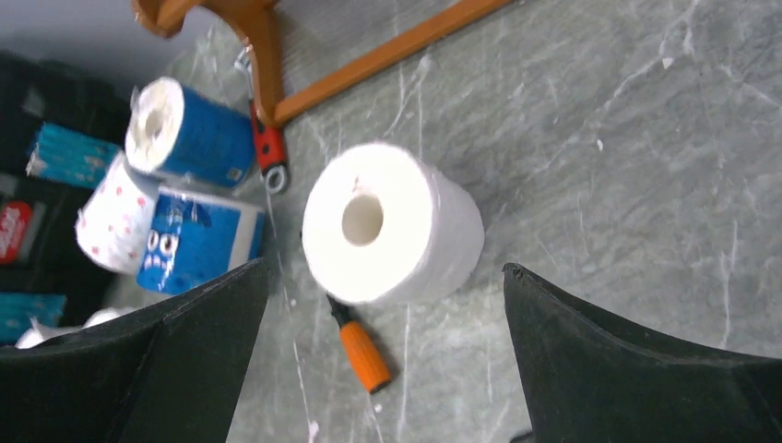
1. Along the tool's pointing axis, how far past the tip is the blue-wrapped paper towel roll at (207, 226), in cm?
roughly 16.2 centimeters
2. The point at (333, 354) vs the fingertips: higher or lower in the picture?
lower
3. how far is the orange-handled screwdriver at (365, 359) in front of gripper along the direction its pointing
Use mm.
roughly 50 millimeters
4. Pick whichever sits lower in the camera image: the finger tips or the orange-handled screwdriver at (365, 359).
the orange-handled screwdriver at (365, 359)
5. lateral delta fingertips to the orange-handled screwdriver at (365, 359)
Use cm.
2.3 centimeters left
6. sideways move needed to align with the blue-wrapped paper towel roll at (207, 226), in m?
0.180 meters left
